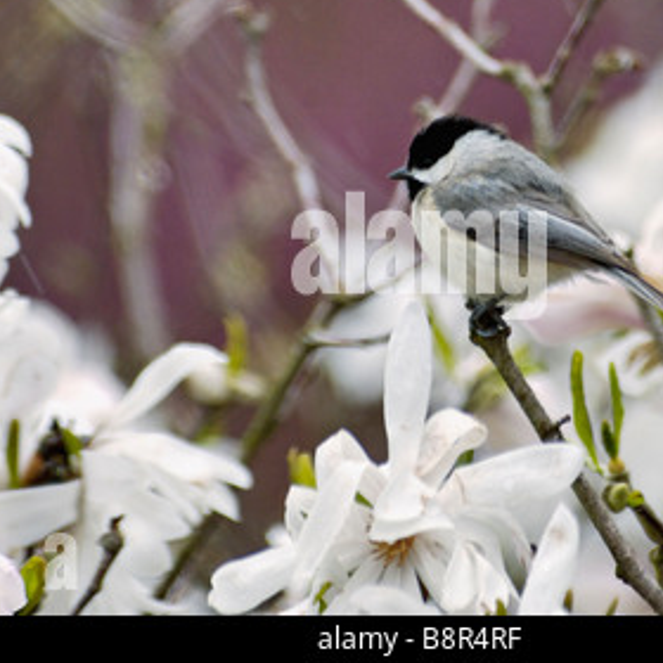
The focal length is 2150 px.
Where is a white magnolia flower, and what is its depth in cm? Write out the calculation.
Location: (408, 507)
Endpoints: (209, 602), (569, 446)
Size in pixels = √((569 − 209)² + (602 − 446)²) = 392 px
Actual size ≈ 10.0 cm
Distance from the camera = focal length × actual size / size in pixels = 2150 × 10.0 / 392 = 54.8 cm
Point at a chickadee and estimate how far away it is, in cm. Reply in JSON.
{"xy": [510, 223], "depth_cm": 69.4}
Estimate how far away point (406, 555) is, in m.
0.557
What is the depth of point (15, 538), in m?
0.606
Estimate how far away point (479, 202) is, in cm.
70.3
